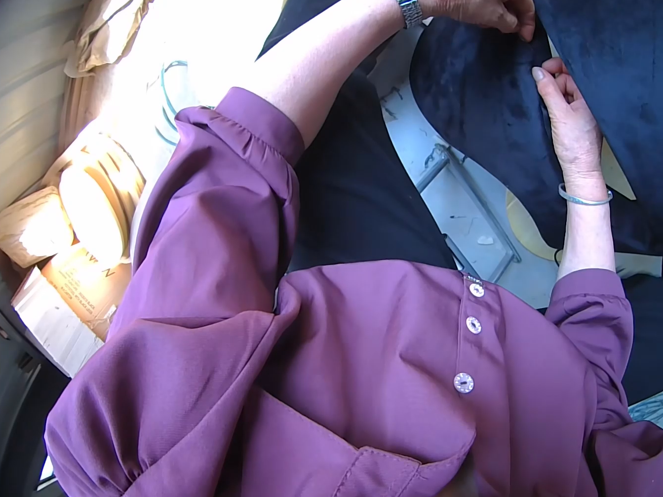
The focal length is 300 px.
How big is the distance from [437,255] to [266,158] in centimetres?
22.3

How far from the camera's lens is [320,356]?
0.16 meters

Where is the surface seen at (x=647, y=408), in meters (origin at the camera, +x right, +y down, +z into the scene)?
(1.912, 0.979, 0.864)

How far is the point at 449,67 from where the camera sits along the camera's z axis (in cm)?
33.9

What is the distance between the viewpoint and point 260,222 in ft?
0.73

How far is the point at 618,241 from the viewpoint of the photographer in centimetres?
26.9

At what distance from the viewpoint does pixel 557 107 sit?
0.21m

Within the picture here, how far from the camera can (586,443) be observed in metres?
0.12

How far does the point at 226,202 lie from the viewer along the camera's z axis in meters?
0.20

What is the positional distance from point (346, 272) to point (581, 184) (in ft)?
0.83

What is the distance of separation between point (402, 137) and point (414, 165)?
0.232 feet

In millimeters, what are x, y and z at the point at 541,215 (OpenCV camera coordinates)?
(325, -58, 390)

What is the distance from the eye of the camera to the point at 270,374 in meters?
0.14

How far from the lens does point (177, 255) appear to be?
0.16 metres

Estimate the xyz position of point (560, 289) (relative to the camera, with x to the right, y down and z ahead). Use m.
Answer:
(0.251, 0.043, 0.263)
